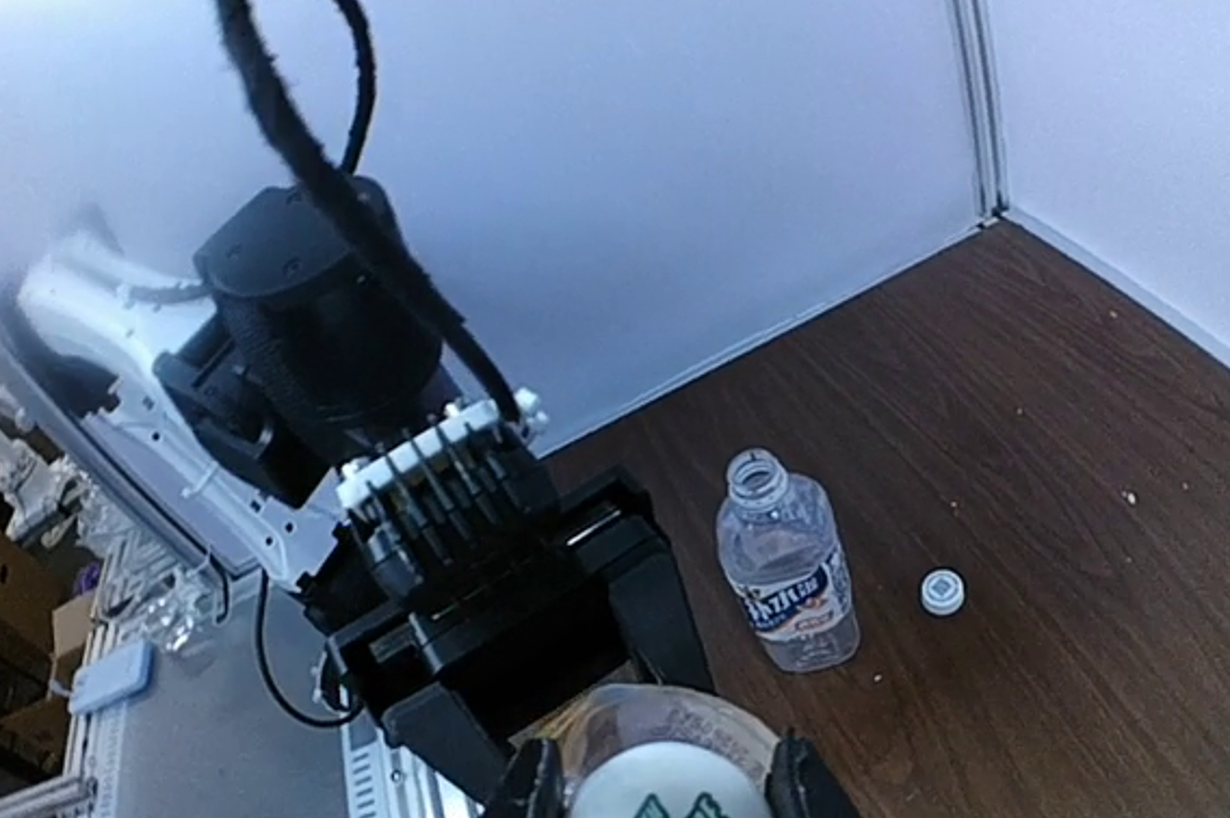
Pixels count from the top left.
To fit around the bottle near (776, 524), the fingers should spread 2.5 in.
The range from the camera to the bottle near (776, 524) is 14.8 in.
